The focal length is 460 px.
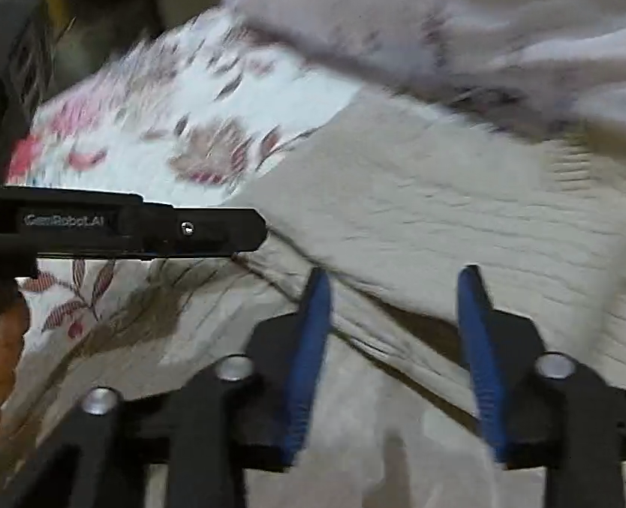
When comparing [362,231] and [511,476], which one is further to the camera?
[362,231]

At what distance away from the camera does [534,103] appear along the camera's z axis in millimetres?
254

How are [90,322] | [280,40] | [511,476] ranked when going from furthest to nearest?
[280,40]
[90,322]
[511,476]

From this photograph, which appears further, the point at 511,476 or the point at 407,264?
the point at 407,264

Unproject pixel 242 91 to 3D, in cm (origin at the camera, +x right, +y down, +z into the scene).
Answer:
(-5.7, -12.2, 33.8)

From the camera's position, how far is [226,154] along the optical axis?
293 mm

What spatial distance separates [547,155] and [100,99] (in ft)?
1.204

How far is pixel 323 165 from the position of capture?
259 millimetres

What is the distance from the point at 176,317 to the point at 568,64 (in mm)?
254

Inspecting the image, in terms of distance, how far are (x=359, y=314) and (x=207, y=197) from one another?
0.125 meters

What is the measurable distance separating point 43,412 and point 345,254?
17.5 cm

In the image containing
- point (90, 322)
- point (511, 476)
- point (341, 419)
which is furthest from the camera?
point (90, 322)

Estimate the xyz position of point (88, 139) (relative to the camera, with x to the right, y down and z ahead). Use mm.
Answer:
(-184, -82, 332)

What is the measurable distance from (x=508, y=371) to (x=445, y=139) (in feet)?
0.645

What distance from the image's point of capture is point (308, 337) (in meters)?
0.104

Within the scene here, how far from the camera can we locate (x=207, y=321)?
214mm

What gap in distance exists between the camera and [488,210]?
21.9cm

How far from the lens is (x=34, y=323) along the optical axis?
0.229 m

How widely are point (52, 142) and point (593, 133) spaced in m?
0.409

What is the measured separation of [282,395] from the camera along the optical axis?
8.7cm

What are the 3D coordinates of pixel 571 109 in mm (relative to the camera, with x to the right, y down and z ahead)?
(154, -83, 234)

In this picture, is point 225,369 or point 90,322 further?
point 90,322

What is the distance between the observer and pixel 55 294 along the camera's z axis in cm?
24.0
